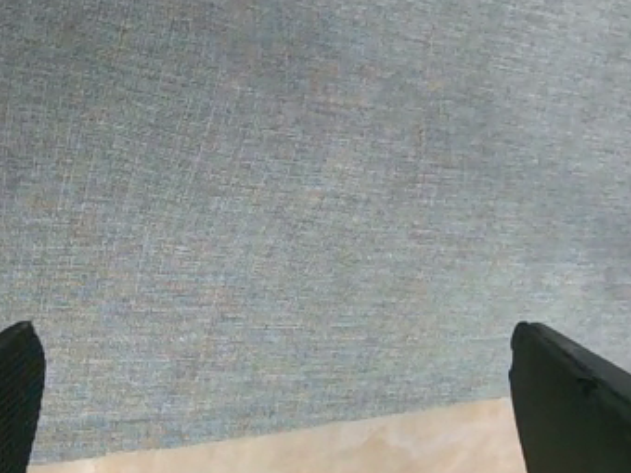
Q1. If I'm looking through this camera, how far away is the spot at pixel (589,438)? Answer in inches. Digits only.
A1. 4.5

Q2. How far is the spot at pixel (110,381) from me, looking through this camera? Answer in inches. Digits only.
A2. 9.1

Q3. Say which is nearer to the lens: the spot at pixel (128,364) or the spot at pixel (344,447).
A3. spot at pixel (128,364)

Q4. The spot at pixel (294,336) and the spot at pixel (30,60): which one is nearer to the camera?
A4. spot at pixel (30,60)

Q5. Tell me how far into the scene the spot at pixel (114,472) sits, measured from the camera. Answer in inches. Digits only.
A5. 9.6

Q6. How much distance lies between the spot at pixel (128,364) and the spot at pixel (589,438), point to point? Answer in inches. Digits only.
A6. 5.9

